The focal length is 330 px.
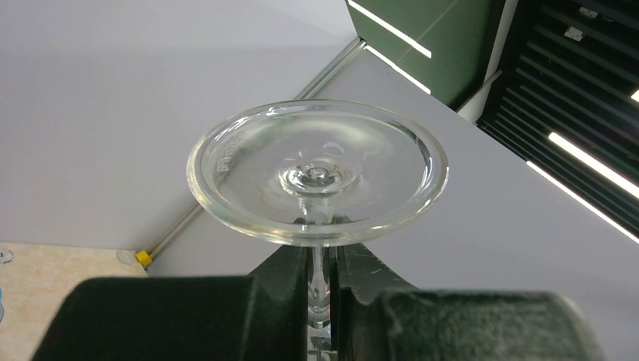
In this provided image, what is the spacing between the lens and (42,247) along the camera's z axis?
74.3 cm

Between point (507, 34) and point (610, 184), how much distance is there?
137.6cm

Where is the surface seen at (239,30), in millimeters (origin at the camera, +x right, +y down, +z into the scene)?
(-189, -332, 716)

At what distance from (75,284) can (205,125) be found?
470mm

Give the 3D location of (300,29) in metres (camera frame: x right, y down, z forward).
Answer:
(-0.063, -0.385, 0.828)

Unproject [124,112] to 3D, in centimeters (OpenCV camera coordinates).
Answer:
(-41.5, -14.1, 66.9)

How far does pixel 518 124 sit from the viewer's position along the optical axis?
2.711 metres

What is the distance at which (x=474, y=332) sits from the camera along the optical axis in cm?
3.1

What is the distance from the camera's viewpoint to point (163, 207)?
36.82 inches

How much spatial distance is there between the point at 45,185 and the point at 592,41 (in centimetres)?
247.7

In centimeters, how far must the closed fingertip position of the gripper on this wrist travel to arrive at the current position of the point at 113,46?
62.3

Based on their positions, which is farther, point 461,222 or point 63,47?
point 461,222

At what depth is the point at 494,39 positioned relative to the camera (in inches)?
84.28

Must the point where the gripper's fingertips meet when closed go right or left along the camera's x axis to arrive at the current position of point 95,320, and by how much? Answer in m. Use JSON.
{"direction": "left", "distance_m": 0.022}

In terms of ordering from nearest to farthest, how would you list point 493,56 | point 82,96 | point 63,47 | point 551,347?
point 551,347, point 63,47, point 82,96, point 493,56

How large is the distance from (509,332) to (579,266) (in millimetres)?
836

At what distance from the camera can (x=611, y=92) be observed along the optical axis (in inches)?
73.59

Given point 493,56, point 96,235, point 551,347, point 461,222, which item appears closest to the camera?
point 551,347

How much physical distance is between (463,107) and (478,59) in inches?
14.72

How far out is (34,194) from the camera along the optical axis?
25.86 inches

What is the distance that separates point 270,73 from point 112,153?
0.423m

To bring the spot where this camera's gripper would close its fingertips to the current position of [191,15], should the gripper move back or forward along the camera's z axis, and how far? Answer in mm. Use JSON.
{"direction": "forward", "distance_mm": 478}

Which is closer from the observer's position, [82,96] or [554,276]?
[82,96]

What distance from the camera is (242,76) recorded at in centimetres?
80.8

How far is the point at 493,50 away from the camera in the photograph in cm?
223.0

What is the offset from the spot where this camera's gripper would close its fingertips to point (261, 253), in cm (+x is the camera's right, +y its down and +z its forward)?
(-17.9, 18.9, 77.6)

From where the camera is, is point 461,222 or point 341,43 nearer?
point 461,222
